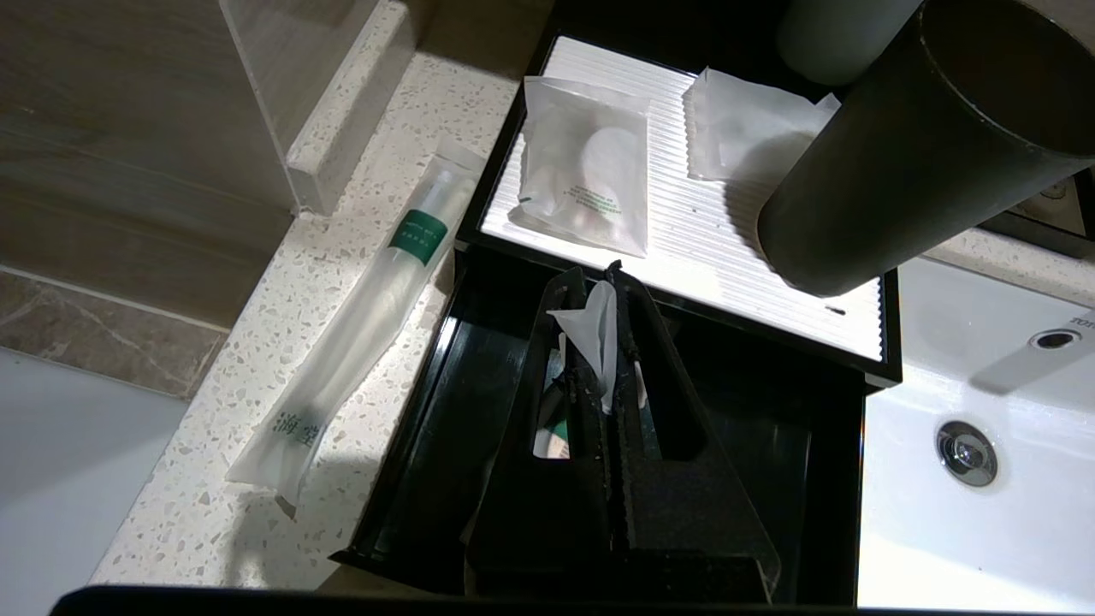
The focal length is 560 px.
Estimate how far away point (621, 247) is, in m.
0.259
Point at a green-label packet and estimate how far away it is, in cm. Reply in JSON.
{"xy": [363, 329], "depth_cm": 27.3}
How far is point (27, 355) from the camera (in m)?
0.482
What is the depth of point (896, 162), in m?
0.192
